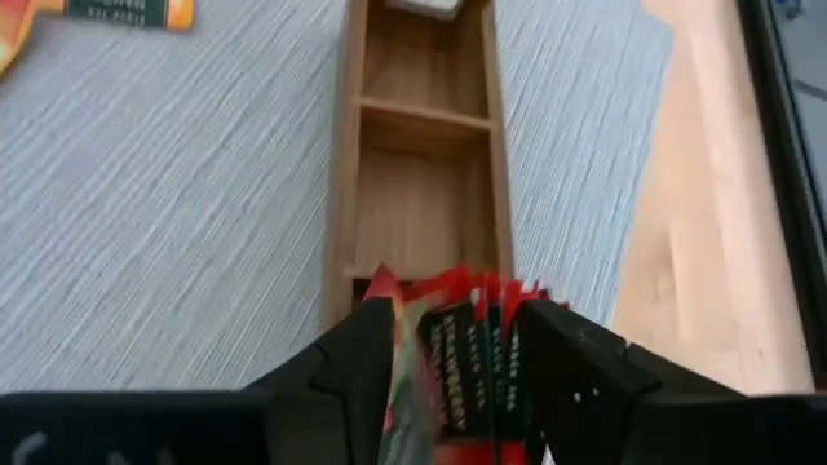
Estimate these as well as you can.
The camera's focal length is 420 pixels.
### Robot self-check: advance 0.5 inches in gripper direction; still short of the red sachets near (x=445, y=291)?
yes

